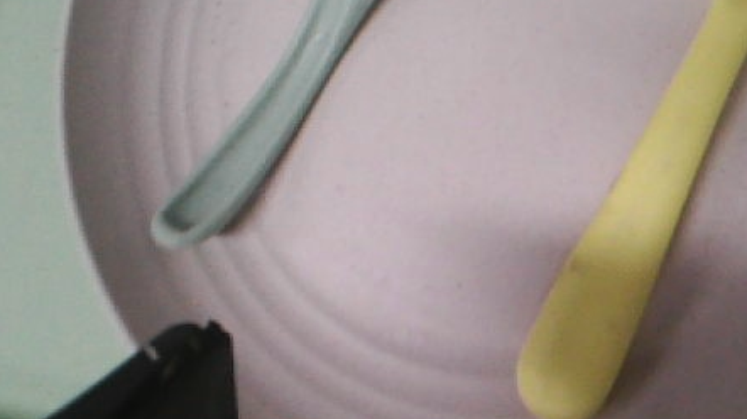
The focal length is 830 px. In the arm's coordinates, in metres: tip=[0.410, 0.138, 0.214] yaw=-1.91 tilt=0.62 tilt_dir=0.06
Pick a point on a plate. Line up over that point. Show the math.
Plate: at (377, 288)
Where the gripper would land: (589, 355)
Error right in the picture ≈ -0.057 m
Error up in the picture ≈ 0.017 m
Picture right, in the arm's axes = (cos(yaw), sin(yaw)) = (cos(-1.91), sin(-1.91)) = (-0.333, -0.943)
Picture up, in the arm's axes = (-sin(yaw), cos(yaw)) = (0.943, -0.333)
Move = error right × picture right + error up × picture up = -0.057 × (-0.333, -0.943) + 0.017 × (0.943, -0.333) = (0.035, 0.048) m
New position = tip + move = (0.410, 0.138) + (0.035, 0.048) = (0.445, 0.186) m
Length of the move = √(0.035² + 0.048²) = 0.059 m
Lined up before the move (within 0.02 m)? 0.059 ≥ 0.02, so no
